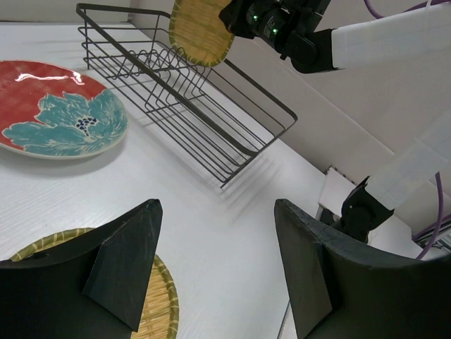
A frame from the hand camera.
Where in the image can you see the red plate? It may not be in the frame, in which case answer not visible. (60, 109)
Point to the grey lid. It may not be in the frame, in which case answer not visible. not visible
